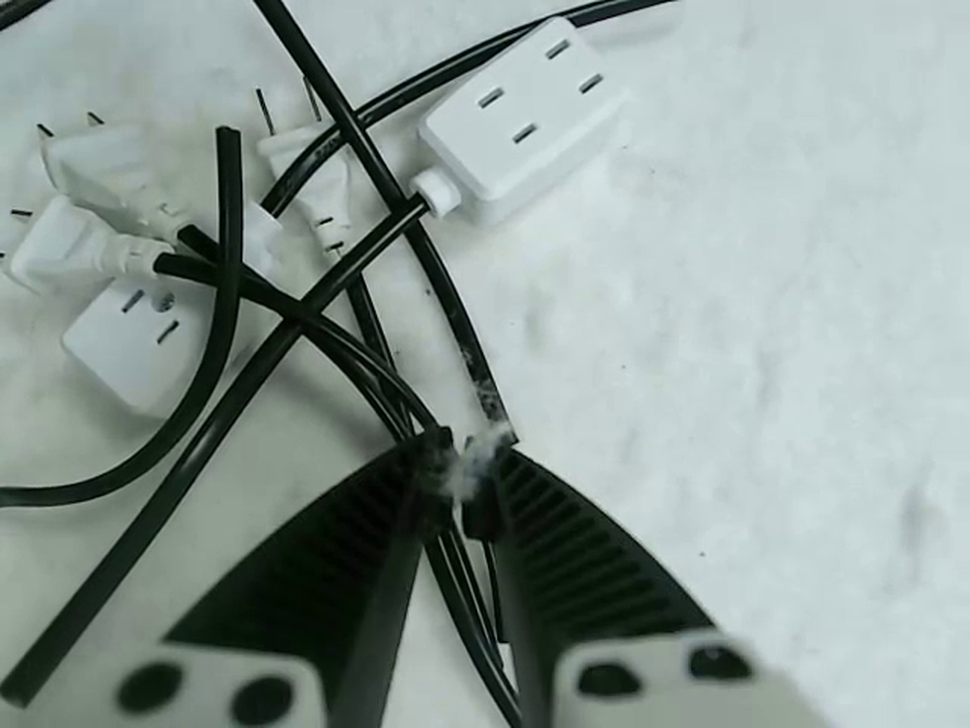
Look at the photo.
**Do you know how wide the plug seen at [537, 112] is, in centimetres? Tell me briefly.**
Something like 3.2 centimetres.

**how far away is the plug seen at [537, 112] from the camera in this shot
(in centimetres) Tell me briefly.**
Maybe 16.4 centimetres.

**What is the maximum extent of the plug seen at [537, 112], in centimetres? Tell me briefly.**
Estimated 5.4 centimetres.

